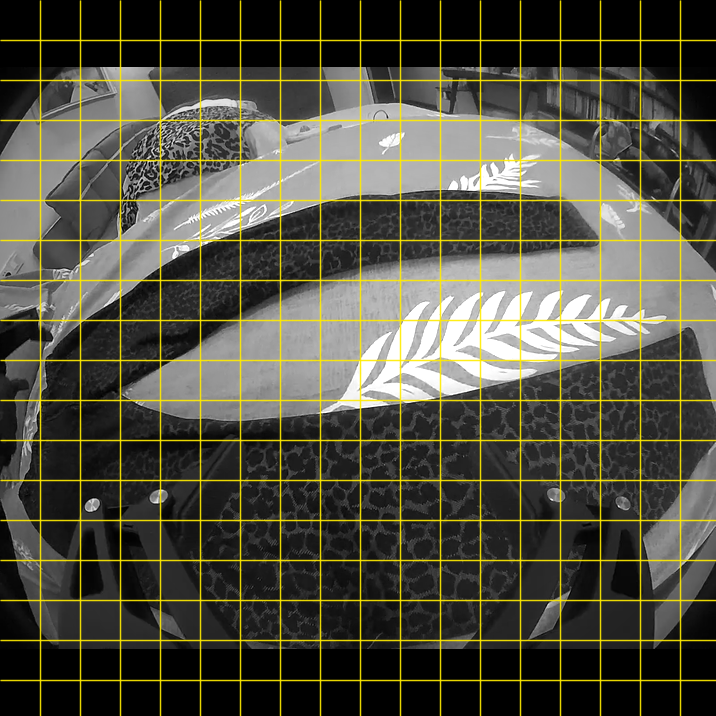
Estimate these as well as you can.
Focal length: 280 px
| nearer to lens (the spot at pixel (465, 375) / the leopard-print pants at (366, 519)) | leopard-print pants at (366, 519) |
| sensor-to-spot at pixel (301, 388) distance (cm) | 19.0 |
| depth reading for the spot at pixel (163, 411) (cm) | 20.4 |
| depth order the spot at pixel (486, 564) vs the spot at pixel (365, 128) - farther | spot at pixel (365, 128) |
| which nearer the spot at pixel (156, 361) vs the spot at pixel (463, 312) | spot at pixel (463, 312) |
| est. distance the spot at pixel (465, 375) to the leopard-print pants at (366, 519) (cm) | 10.7 |
